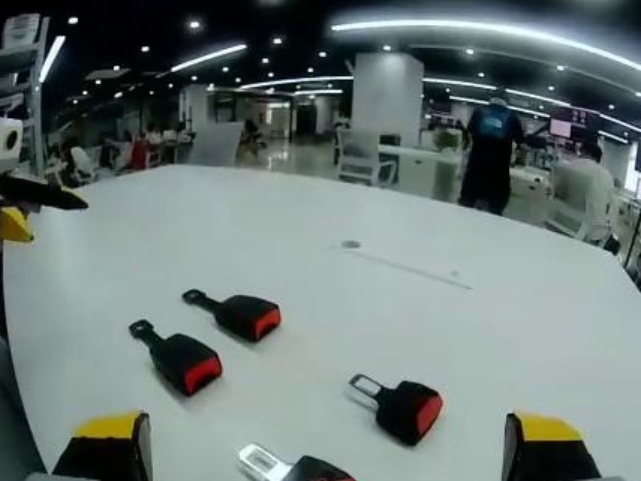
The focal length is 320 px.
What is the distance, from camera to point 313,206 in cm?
87.5

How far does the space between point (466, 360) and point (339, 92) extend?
6223 mm

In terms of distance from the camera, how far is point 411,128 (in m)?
4.765

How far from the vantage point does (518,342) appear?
32.5 centimetres

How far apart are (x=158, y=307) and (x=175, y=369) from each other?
16.5 cm

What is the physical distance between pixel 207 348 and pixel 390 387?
0.180 m

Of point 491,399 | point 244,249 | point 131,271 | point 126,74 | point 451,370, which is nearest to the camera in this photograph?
point 491,399

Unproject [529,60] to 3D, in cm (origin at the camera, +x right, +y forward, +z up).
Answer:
(318.9, 355.1, 293.0)

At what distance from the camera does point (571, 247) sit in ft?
2.192

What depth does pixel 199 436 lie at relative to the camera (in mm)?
211

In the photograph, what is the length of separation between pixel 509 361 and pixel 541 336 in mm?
88

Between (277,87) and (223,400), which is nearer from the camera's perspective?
(223,400)

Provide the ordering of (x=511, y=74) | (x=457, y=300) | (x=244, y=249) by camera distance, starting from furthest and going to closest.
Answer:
(x=511, y=74) → (x=244, y=249) → (x=457, y=300)

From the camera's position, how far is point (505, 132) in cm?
215.5

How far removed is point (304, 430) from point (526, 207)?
287.6 centimetres

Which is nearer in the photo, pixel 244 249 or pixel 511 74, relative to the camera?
pixel 244 249

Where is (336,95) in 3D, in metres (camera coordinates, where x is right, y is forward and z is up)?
(0.311, 5.781, 2.864)

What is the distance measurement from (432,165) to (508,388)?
10.251ft

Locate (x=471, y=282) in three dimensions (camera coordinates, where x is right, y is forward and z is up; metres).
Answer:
(0.245, 0.474, -0.062)

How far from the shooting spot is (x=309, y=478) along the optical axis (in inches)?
6.35

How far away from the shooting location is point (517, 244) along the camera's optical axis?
65.0cm

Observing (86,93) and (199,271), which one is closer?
(199,271)

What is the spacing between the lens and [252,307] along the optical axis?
0.351m
